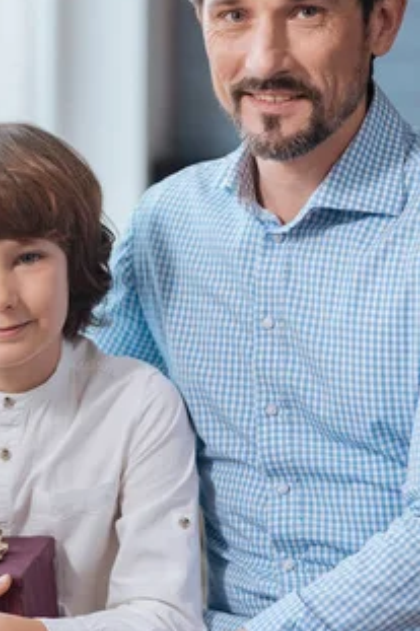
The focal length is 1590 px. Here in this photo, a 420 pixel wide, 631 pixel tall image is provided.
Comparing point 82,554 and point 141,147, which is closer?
point 82,554

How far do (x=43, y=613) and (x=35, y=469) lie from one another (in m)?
0.15

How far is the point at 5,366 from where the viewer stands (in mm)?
1603

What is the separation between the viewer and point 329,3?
1.67 m

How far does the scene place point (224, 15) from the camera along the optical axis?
1694mm

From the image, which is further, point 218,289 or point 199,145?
point 199,145

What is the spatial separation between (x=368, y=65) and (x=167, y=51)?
9.12ft

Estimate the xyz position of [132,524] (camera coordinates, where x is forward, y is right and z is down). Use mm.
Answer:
(1602, -78, 211)

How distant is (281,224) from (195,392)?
0.21 metres

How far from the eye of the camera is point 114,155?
12.6 ft

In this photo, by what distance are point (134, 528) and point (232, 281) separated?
303mm

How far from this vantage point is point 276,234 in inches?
67.4

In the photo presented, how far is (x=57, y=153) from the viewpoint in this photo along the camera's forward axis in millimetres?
1644

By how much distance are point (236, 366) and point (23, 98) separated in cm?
198

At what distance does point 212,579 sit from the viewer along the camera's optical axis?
1.75 meters

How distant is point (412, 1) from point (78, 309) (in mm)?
2978

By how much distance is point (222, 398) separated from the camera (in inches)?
67.6

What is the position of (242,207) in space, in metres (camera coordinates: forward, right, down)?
(1.76, 0.04, -0.12)

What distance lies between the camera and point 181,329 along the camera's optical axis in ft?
5.79

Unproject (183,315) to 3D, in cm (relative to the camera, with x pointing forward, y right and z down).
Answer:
(177, -3, 0)

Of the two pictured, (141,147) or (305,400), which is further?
(141,147)
